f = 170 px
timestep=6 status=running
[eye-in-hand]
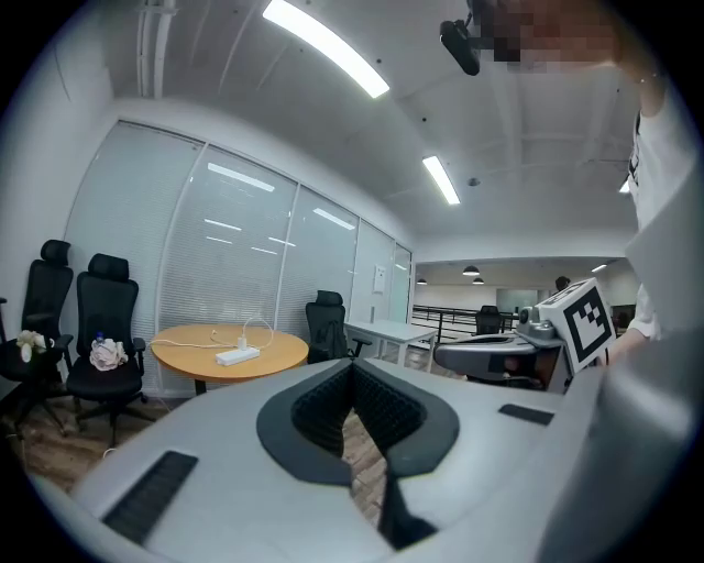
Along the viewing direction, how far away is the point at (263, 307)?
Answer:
It's 1.48 m away.
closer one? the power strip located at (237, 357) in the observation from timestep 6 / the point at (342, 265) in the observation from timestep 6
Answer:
Closer: the power strip located at (237, 357) in the observation from timestep 6
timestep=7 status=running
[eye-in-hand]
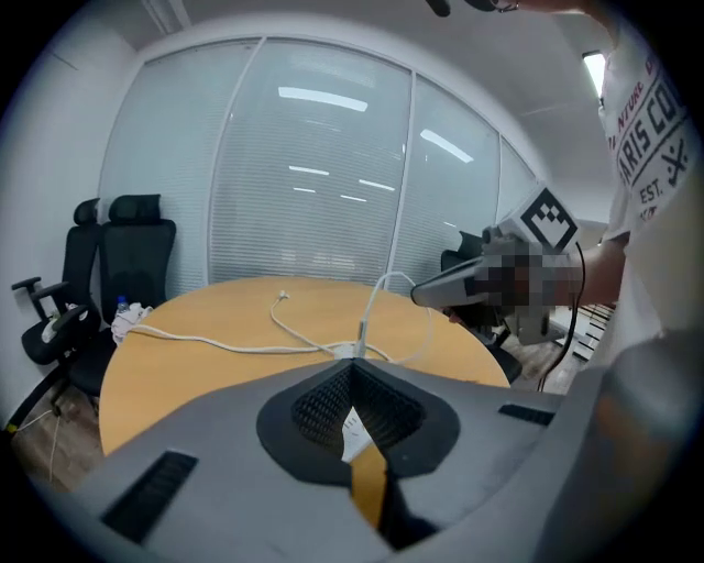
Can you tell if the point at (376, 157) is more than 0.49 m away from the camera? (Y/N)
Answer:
Y
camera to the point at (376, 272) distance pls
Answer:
About 1.01 m from the camera.
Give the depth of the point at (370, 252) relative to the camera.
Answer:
It's 0.96 m away.
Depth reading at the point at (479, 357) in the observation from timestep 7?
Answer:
0.35 m.
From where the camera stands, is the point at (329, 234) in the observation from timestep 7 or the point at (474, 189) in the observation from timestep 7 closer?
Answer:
The point at (329, 234) in the observation from timestep 7 is closer.
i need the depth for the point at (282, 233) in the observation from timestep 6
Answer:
About 1.61 m.
